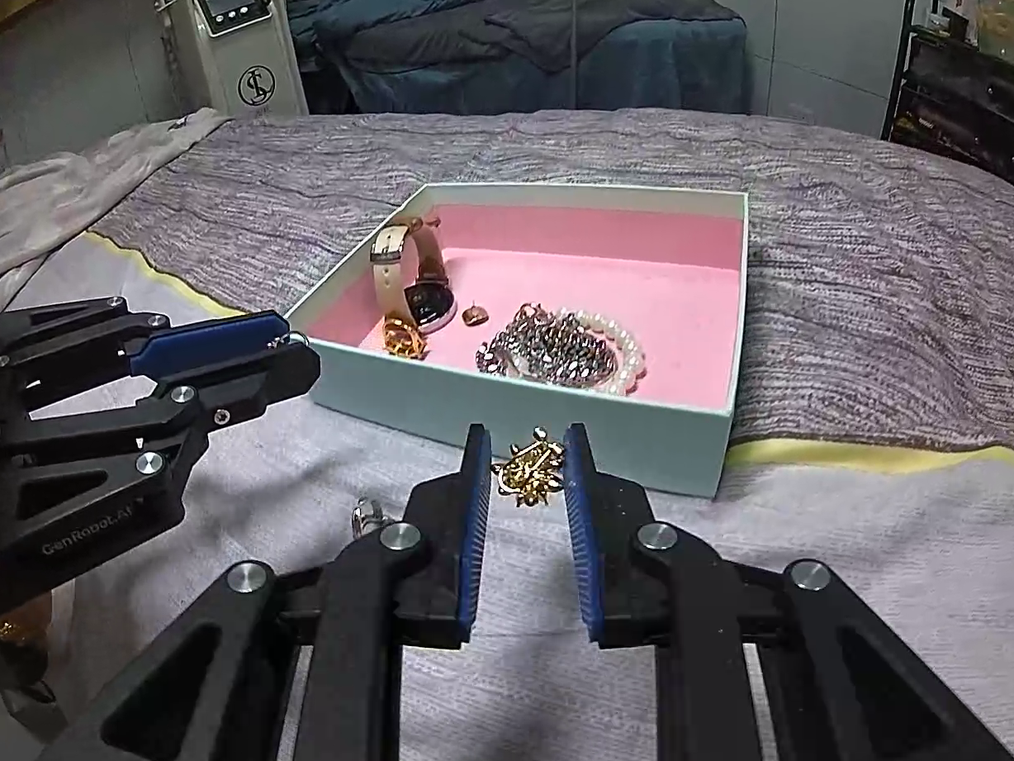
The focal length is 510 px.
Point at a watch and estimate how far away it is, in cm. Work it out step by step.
Location: (426, 305)
Endpoints: (396, 221), (424, 333)
Apparent size = sqrt((424 - 396)^2 + (333 - 221)^2) = 115 px
True size: about 6.2 cm
Distance from the camera = focal length * true size / apparent size = 510 * 6.2 / 115 = 27.5 cm
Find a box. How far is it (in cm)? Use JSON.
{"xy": [656, 260], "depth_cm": 29.1}
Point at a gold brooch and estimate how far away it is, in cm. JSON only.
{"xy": [532, 473], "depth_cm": 11.8}
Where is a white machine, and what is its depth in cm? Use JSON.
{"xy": [225, 2], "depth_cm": 123.3}
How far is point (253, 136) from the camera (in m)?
0.647
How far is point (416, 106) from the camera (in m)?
1.355
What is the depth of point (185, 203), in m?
0.497
